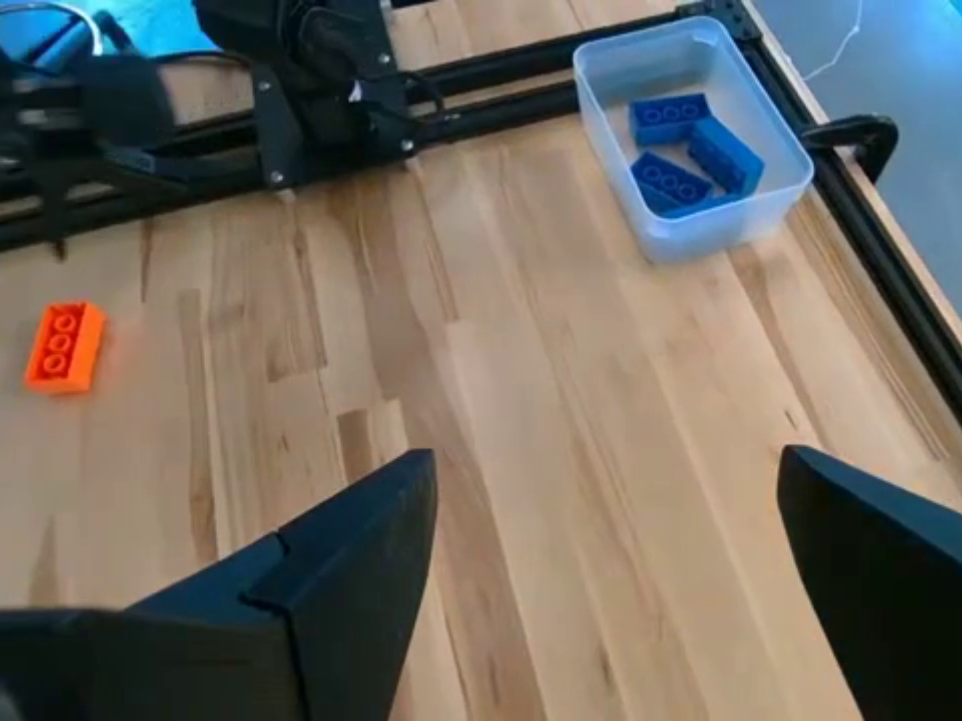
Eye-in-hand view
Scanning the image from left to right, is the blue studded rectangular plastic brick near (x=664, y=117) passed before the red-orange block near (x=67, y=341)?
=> No
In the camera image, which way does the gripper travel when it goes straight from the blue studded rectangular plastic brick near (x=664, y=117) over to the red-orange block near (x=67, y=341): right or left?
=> Left
